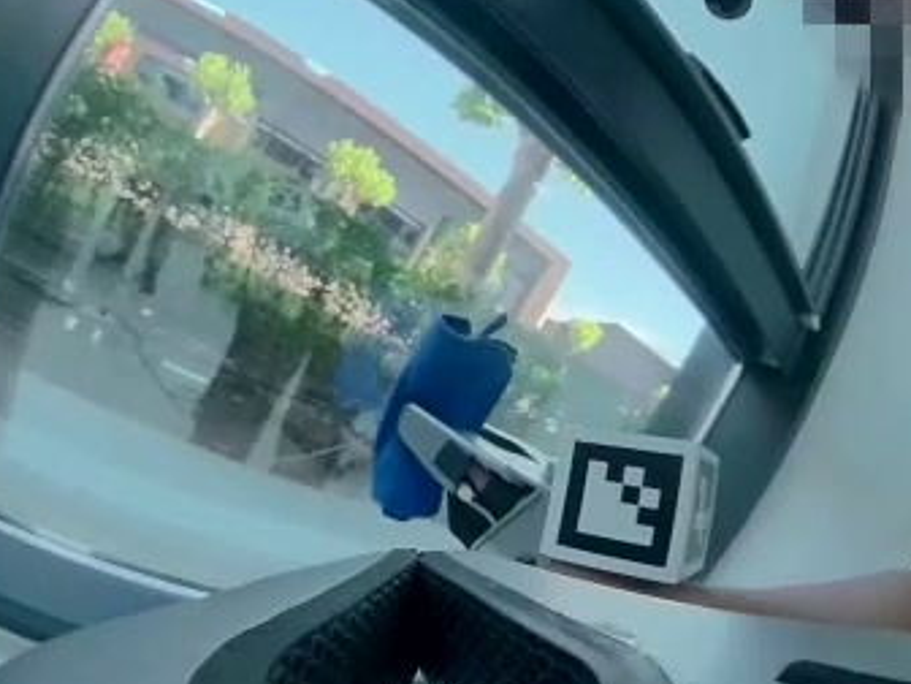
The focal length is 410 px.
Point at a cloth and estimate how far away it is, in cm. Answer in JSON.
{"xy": [440, 405], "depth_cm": 27.5}
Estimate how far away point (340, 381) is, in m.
0.390
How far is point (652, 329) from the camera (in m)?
0.499
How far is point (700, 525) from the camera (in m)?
0.166
